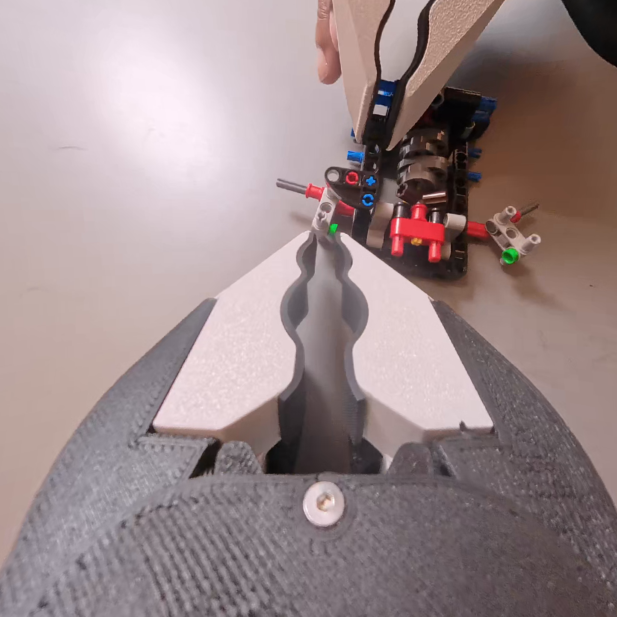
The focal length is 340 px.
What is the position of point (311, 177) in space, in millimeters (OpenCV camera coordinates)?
(2, -72, 178)

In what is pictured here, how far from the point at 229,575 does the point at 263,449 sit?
2.9 cm

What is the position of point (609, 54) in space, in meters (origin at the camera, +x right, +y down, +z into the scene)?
(0.195, -0.165, 0.194)

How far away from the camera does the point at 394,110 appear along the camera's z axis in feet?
0.42

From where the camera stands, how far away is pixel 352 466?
150 mm

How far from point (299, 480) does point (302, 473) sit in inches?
3.94

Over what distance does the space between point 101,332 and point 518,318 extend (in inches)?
7.60

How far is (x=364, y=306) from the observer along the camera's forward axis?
0.09m

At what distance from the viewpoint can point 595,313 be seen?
0.535ft

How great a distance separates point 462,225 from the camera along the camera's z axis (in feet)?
0.47

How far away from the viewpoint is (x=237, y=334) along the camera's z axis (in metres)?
0.09

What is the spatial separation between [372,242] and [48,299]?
5.86 inches

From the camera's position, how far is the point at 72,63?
19.1 centimetres

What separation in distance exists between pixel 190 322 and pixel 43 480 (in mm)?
111

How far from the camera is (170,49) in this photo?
19.5cm

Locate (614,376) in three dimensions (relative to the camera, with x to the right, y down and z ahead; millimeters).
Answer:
(143, 30, 157)

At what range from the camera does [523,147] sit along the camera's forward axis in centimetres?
18.3
